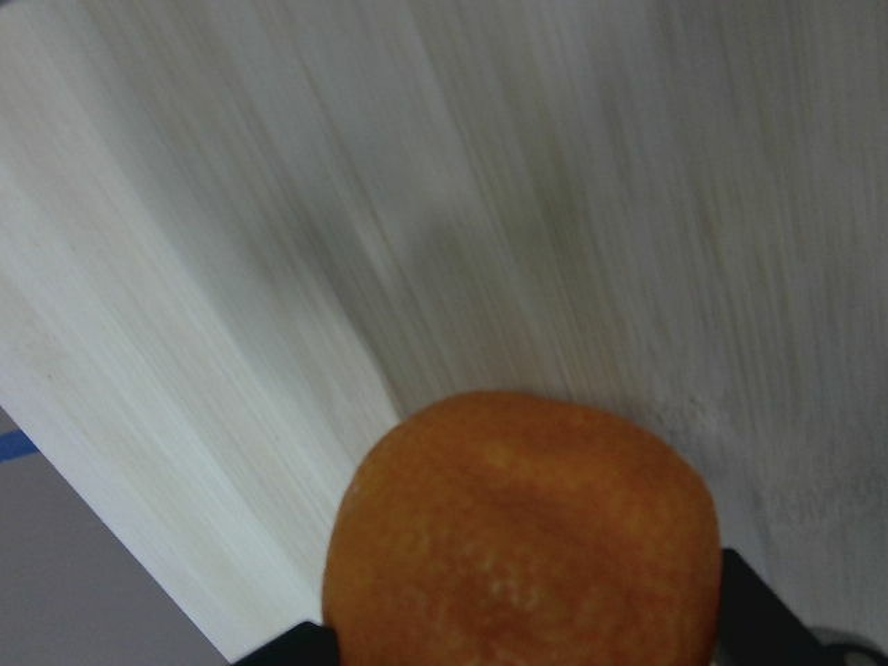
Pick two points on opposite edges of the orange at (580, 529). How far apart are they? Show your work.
True size ~ 7.8 cm
Edges: (335, 529), (716, 529)
Size in the image = 716 - 335 = 381 px
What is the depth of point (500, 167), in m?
0.123
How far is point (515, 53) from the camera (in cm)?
11.3
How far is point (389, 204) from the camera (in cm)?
13.1
